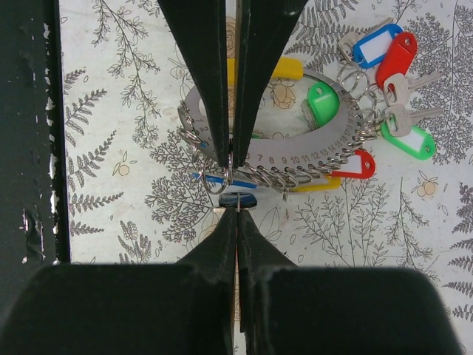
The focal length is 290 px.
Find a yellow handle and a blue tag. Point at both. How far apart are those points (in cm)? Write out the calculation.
Yellow handle: pixel (290, 68), depth ≈ 20.5 cm
Blue tag: pixel (370, 49), depth ≈ 21.5 cm
Gap in the image plane ≈ 6.5 cm
Depth gap = 21.5 − 20.5 = 1.0 cm
Distance = √(gap in the image plane² + depth gap²) = √(6.5² + 1.0²) = 6.6 cm
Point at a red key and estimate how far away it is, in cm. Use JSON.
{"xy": [401, 53], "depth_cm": 21.5}
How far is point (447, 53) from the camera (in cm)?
22.9
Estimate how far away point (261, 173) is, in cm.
15.4
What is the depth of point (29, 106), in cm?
19.1
